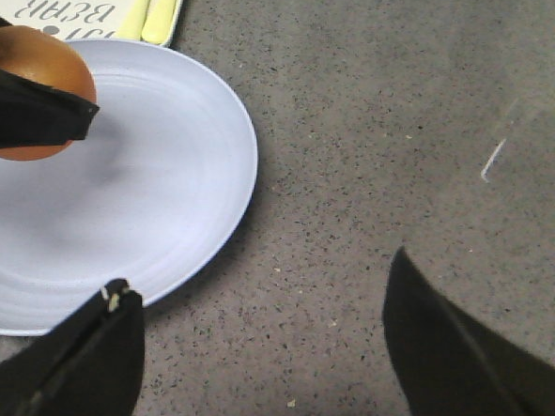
Q: Sweeping your eyes across the image from right to left, which do you reach first, the yellow utensil at pixel [159, 21] or the orange at pixel [22, 51]?
A: the yellow utensil
Q: To stretch a string straight from the camera to one object, which needs the shorter string, the orange at pixel [22, 51] or the yellow utensil at pixel [159, 21]?
A: the orange
Q: An arrow in the image starts at the orange at pixel [22, 51] and ends at the yellow utensil at pixel [159, 21]. Ignoring vertical movement, which way does it point, right or left?
A: right
Q: With two side-by-side cameras at this spot, which would have the bigger pixel offset between views: the yellow utensil at pixel [159, 21] or the orange at pixel [22, 51]?
A: the orange
